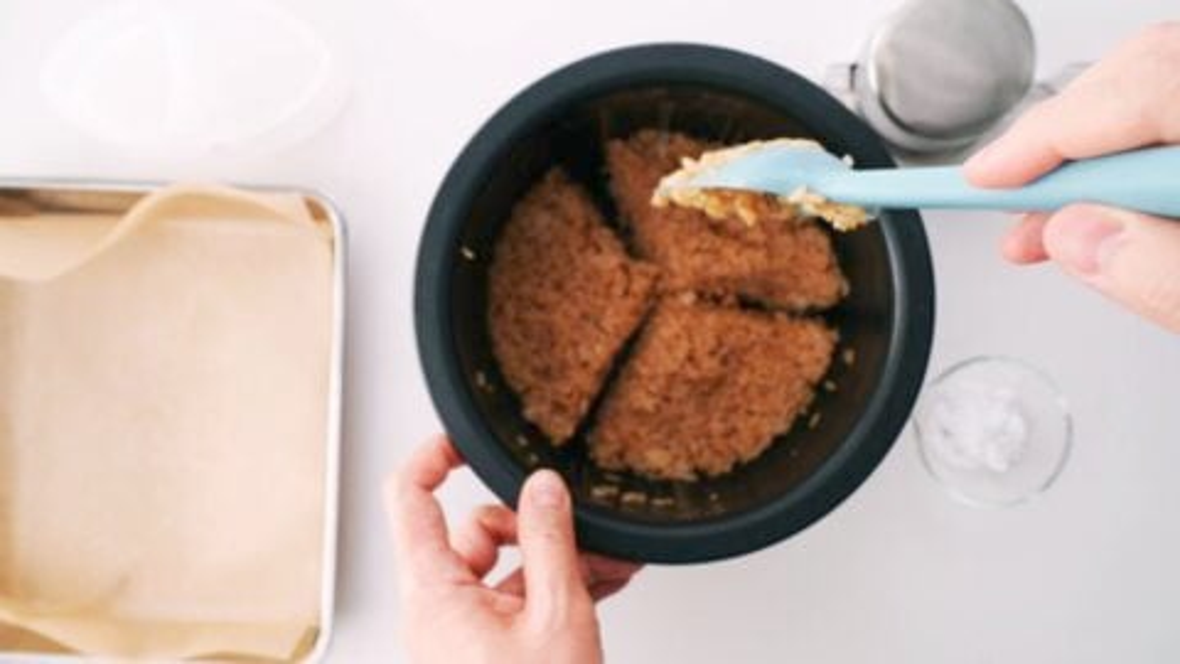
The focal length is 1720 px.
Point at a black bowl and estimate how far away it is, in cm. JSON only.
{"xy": [578, 148], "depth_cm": 82.8}
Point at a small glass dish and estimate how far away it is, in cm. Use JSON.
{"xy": [994, 431], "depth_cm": 89.1}
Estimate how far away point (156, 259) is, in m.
0.878
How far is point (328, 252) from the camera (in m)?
0.874
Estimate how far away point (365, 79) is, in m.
0.887
